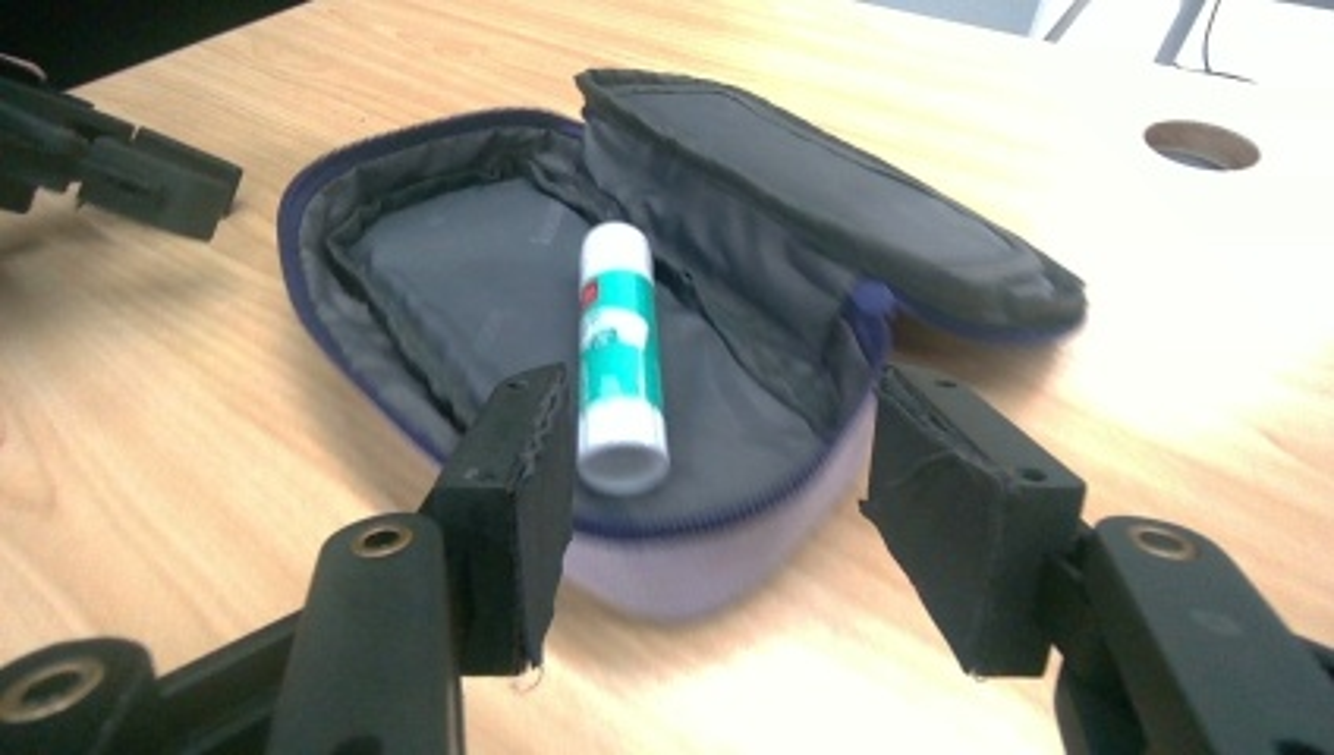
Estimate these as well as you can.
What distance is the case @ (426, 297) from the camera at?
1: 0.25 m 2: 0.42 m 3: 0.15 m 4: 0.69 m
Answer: 1
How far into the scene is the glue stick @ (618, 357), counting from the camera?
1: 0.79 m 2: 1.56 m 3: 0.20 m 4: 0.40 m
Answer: 3
